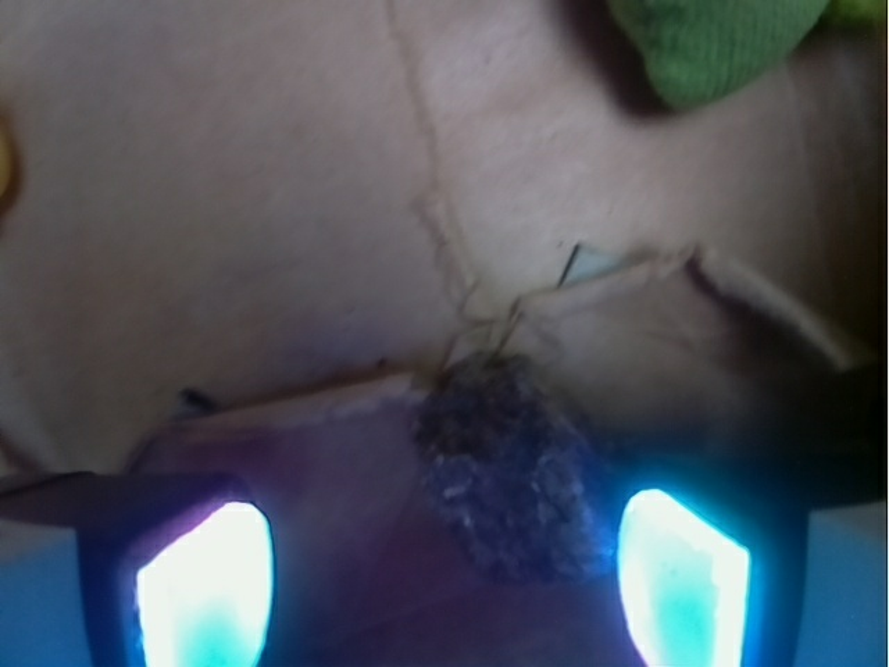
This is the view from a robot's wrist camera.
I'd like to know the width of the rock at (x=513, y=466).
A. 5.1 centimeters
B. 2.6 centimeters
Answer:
B
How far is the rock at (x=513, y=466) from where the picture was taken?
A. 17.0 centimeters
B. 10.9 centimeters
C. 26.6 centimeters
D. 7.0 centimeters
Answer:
D
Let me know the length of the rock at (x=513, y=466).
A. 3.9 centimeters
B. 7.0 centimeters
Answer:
A
